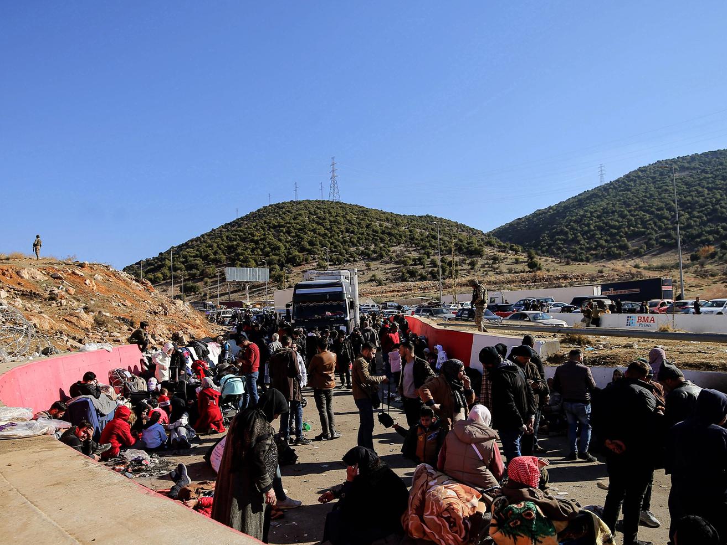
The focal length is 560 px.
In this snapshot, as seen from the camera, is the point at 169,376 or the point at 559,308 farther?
the point at 559,308

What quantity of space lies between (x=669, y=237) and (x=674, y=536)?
83325 mm

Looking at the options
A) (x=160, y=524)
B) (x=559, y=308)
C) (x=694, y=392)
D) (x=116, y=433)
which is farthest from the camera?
(x=559, y=308)

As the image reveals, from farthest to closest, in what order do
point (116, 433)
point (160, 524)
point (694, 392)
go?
point (116, 433) → point (694, 392) → point (160, 524)

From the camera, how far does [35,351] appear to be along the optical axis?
13.1m

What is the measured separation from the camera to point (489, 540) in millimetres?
4006

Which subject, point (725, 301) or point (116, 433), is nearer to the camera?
point (116, 433)

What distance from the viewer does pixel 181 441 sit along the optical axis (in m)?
8.64

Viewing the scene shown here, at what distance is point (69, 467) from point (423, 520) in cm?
259

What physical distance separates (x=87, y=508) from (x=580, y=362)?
7421 mm

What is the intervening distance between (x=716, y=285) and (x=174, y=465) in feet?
194

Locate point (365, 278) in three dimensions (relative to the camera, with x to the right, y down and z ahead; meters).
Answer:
(0.11, 0.91, 78.21)

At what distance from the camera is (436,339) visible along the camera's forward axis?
2056 centimetres

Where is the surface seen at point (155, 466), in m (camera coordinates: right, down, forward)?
(-2.96, 2.77, 7.64)

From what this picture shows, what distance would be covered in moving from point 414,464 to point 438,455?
282cm

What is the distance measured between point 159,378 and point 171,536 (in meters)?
12.0

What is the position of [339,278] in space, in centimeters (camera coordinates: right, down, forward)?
(-118, 28, 2622)

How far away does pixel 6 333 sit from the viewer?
1204 cm

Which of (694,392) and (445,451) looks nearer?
(445,451)

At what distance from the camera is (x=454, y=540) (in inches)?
163

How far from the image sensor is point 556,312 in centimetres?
3847

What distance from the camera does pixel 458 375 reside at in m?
6.99

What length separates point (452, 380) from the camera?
271 inches
